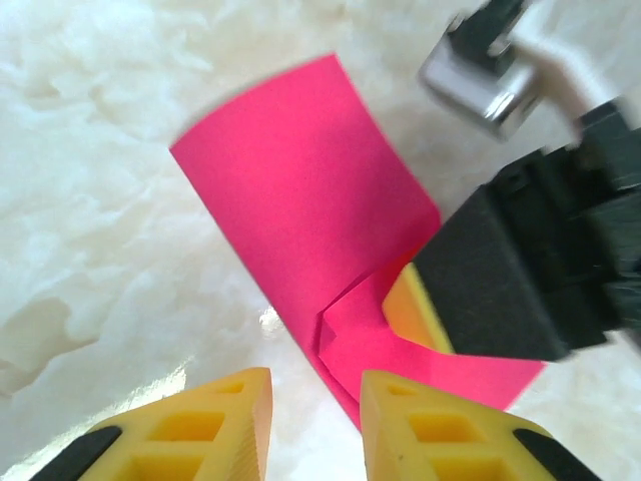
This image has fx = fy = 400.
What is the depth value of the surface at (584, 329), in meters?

0.11 m.

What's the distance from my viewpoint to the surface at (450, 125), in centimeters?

Around 22 cm.

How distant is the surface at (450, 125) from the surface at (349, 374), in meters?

It's about 0.14 m.

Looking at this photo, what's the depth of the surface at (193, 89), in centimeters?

About 19 cm.

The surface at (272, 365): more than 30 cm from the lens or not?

no

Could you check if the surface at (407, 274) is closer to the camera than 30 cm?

yes

